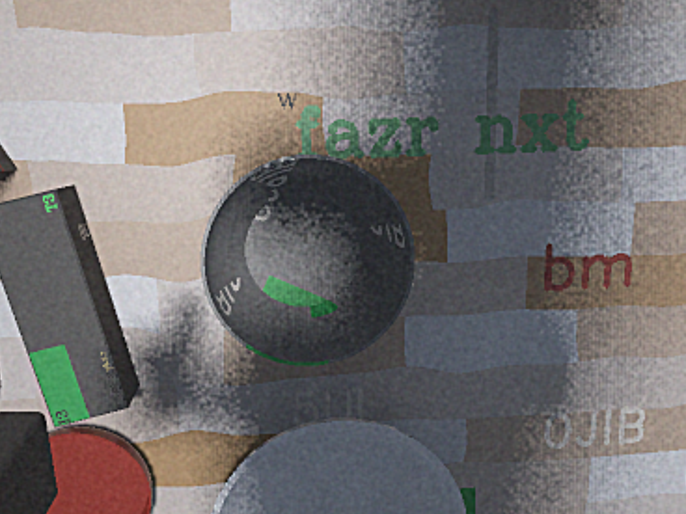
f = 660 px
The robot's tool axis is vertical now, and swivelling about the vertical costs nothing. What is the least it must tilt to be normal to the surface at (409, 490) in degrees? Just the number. 34
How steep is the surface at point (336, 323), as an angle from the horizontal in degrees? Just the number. 58
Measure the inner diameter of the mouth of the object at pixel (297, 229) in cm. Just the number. 7.8
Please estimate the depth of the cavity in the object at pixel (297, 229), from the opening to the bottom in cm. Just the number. 3.2
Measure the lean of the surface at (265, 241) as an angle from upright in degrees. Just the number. 90
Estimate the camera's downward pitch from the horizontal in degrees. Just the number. 78
